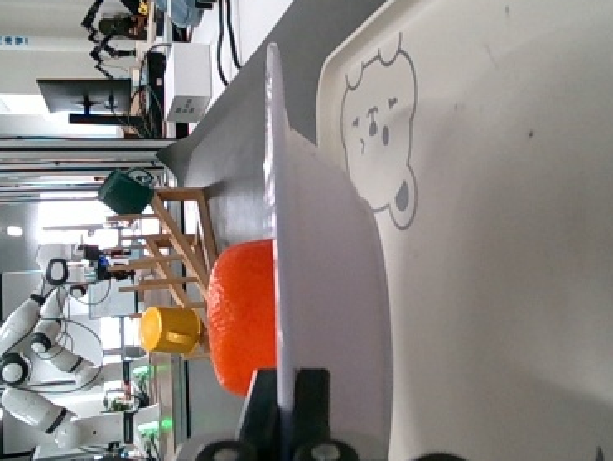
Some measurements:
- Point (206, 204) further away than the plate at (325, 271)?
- yep
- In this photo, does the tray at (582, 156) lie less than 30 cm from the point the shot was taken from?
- yep
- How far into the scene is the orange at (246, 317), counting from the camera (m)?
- Close to 0.246 m.
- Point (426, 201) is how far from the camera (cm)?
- The camera is 29.8 cm from point (426, 201).
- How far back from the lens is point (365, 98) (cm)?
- Roughly 37.0 cm.
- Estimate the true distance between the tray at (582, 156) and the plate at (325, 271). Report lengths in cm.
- approx 8.8 cm
